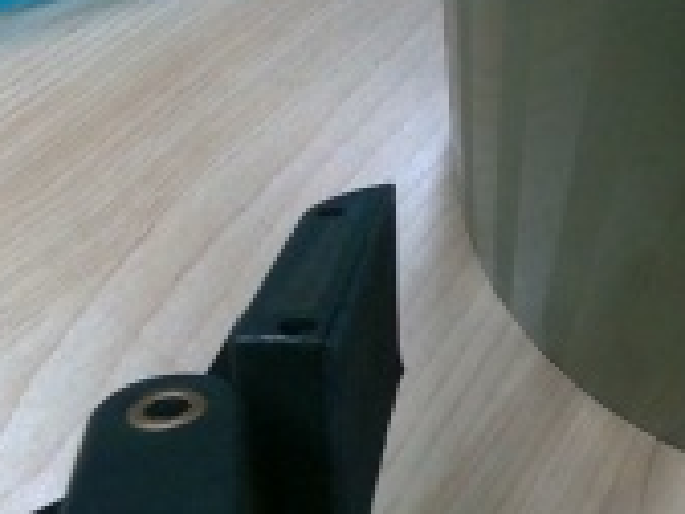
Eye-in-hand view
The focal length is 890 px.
(1) Point (556, 104) — depth, in inches? Roughly is fine. Tell me briefly.
Solution: 5 inches or so.
(2) is the camera less than 20 inches away from point (71, 42)
Answer yes or no.
Solution: Yes
(3) Pick the farther one: point (646, 193) or point (95, 238). Tell me briefly.
Solution: Point (95, 238) is farther.
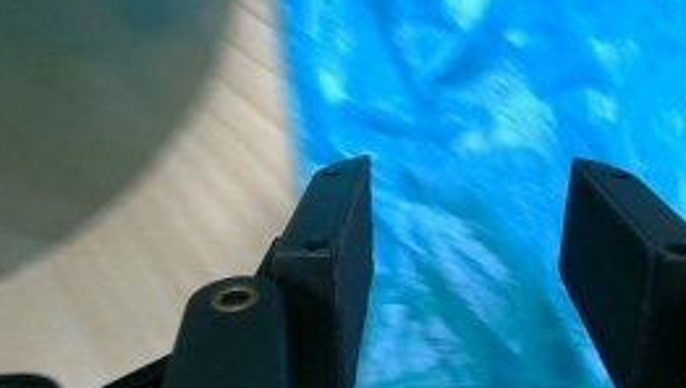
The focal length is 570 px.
(4) Point (82, 266) — depth, in inches? Roughly is fine. Tell me briefly.
Solution: 5 inches or so.
(5) is the camera less than 11 inches away from the blue bag at (514, 38)
Answer yes or no.
Solution: Yes
